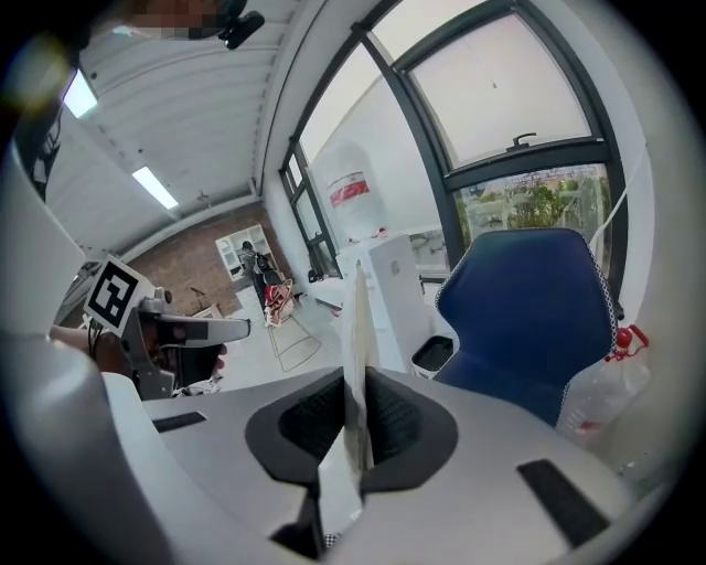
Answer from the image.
Ranking pixel (352,234) and pixel (305,178) by depth, the farther comes out as pixel (305,178).
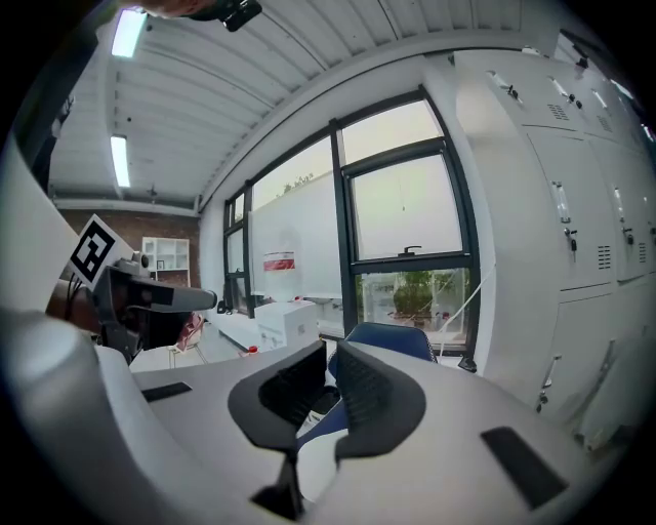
Ranking pixel (415,347) and pixel (236,283) by depth, the farther comes out as pixel (236,283).
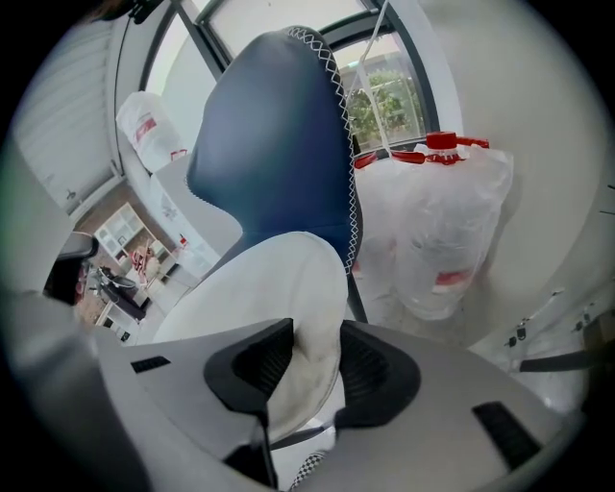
Ranking pixel (431,222) and pixel (224,126) by depth, the farther comes out as pixel (431,222).
